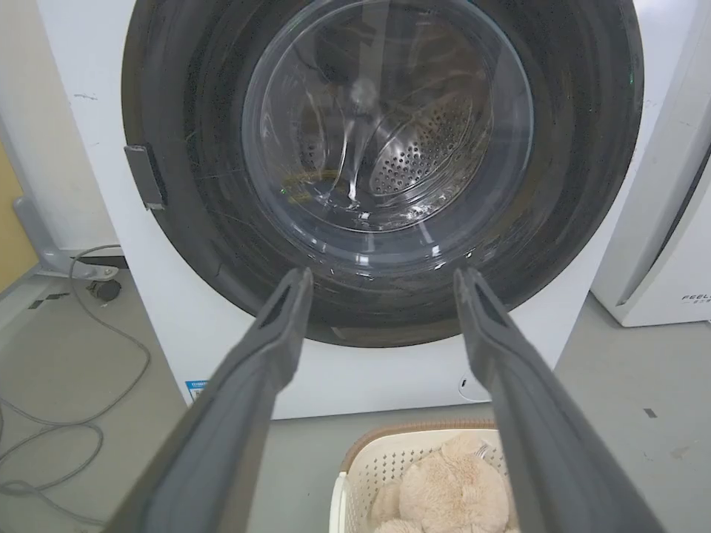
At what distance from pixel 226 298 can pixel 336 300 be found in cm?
12.8

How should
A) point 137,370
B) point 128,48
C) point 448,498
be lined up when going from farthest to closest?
point 137,370 > point 448,498 > point 128,48

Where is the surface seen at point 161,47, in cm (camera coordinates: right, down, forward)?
(-15.8, -17.9, 29.6)

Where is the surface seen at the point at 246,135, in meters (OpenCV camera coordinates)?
(-0.112, -0.135, 0.377)

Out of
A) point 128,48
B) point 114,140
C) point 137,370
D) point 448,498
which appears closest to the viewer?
point 128,48

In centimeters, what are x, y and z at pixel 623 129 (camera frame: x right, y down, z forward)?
(26.1, -13.5, 32.1)

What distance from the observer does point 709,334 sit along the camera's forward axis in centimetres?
77.4

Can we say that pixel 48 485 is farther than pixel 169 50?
Yes

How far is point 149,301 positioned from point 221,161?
0.218 m

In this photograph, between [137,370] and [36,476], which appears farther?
[137,370]

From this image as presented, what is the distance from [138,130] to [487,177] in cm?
37.1

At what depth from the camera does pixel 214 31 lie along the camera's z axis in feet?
0.992

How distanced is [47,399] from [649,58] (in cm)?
107.2

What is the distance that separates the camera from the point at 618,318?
2.642 ft

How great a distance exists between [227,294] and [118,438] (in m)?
0.427

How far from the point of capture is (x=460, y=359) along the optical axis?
565 millimetres

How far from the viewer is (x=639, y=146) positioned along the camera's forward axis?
374mm

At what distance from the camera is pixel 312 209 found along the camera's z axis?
1.475 ft

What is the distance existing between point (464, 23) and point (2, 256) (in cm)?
107.0

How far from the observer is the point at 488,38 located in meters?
0.333

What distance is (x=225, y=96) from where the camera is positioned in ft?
1.125

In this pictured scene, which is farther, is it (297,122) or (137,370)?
(137,370)

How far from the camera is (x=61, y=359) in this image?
2.626 feet
